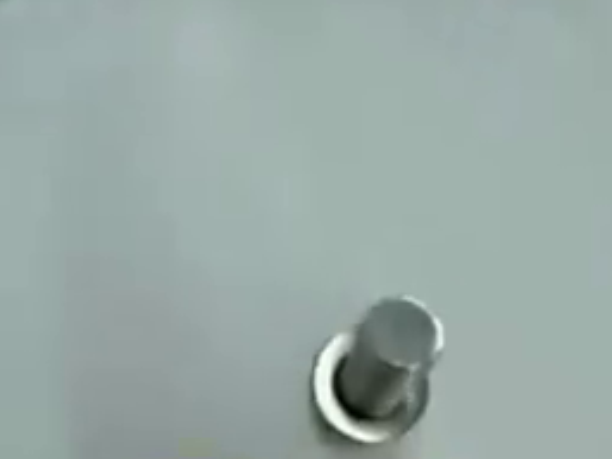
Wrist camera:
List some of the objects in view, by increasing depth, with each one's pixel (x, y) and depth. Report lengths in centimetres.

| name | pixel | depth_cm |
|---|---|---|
| metal cylinder | [394, 348] | 10.5 |
| silver metal ring | [363, 431] | 14.9 |

